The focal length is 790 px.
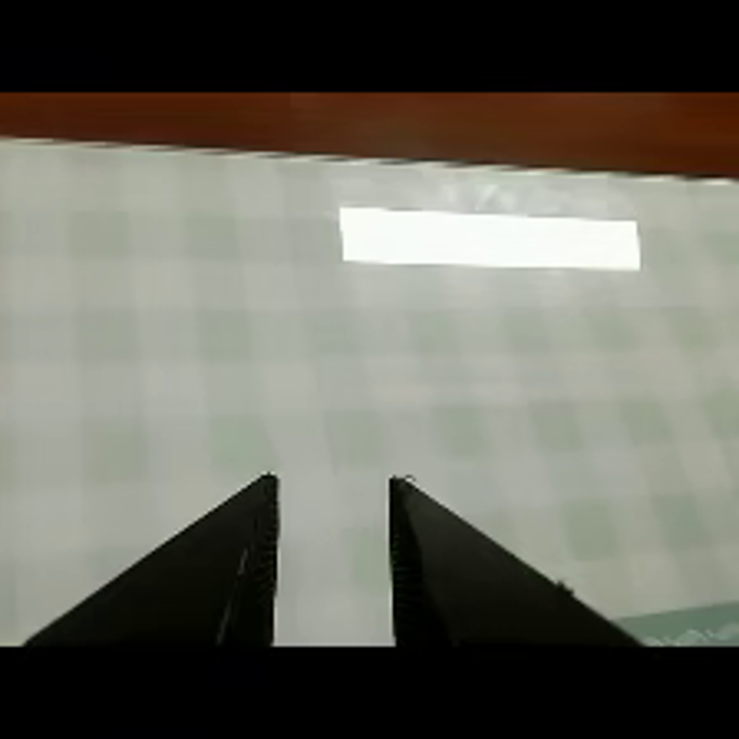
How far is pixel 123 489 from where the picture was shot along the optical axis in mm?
471

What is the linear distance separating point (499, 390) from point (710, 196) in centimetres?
32.8

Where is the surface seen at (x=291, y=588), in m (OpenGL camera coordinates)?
(-0.031, -0.123, -0.472)

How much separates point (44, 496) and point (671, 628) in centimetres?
41.1

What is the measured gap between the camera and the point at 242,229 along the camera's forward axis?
0.57 metres

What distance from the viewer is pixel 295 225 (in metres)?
0.59

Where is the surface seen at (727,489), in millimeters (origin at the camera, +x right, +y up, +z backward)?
(286, -81, -592)

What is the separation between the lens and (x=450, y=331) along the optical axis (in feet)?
1.92

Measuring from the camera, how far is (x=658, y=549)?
21.79 inches

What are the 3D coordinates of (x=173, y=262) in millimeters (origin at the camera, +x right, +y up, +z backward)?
(-118, 83, -546)

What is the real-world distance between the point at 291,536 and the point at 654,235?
42.5 cm

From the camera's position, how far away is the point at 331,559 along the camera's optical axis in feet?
1.60

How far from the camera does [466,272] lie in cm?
61.3

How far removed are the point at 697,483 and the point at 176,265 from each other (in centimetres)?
41.0

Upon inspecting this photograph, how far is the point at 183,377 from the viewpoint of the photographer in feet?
1.68

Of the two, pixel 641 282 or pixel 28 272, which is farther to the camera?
pixel 641 282

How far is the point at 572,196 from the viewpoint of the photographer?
681mm

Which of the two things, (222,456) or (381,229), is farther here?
(381,229)

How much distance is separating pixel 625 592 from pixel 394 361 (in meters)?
0.22

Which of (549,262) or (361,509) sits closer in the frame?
(361,509)
